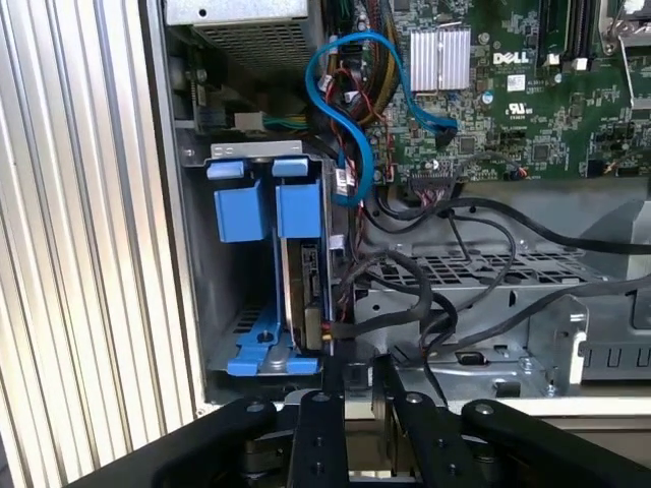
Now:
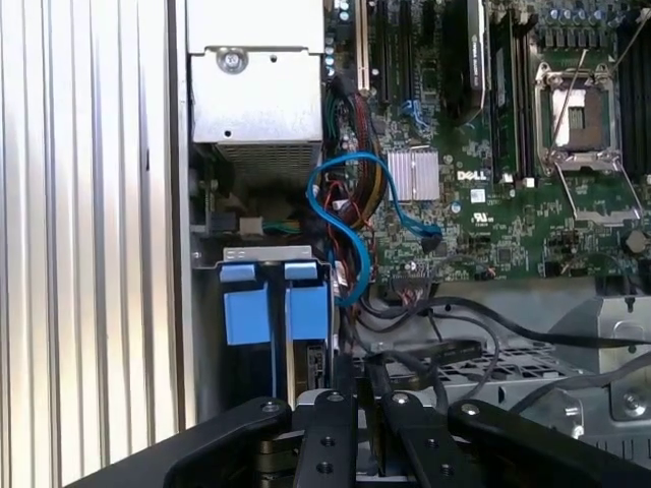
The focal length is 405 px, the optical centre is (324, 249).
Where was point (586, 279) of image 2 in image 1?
[637, 179]
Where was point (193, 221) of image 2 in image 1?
[183, 116]
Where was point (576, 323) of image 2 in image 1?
[610, 228]
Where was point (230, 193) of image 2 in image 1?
[222, 85]
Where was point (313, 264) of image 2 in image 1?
[304, 161]
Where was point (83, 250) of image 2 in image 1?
[104, 151]
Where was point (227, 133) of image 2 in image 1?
[202, 12]
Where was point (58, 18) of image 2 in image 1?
out of view
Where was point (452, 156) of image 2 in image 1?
[489, 34]
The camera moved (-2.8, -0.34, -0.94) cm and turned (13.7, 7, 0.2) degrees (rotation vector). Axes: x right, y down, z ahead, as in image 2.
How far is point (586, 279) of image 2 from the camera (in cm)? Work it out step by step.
In image 1: (637, 179)
Lens distortion: small
Without the rotation = (637, 179) rotated by (-13.7, -7, -0.2) degrees = (561, 277)
Parallax in x = 561 - 586 = -25 px
Pixels from centre = 561 - 324 = 237 px
Depth = (focal length * move right - pixels from centre * move ahead) / parallax = (405 * (-2.8) - 237 * (-0.94)) / (-25) = (-1134 - (-222.78)) / (-25) = -911.22 / (-25) = 36.4 cm
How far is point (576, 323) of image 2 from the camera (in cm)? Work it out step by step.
In image 1: (610, 228)
Lens distortion: small
Without the rotation = (610, 228) rotated by (-13.7, -7, -0.2) degrees = (545, 323)
Parallax in x = 545 - 576 = -31 px
Pixels from centre = 545 - 324 = 221 px
Depth = (focal length * move right - pixels from centre * move ahead) / parallax = (405 * (-2.8) - 221 * (-0.94)) / (-31) = (-1134 - (-207.74)) / (-31) = -926.26 / (-31) = 29.9 cm
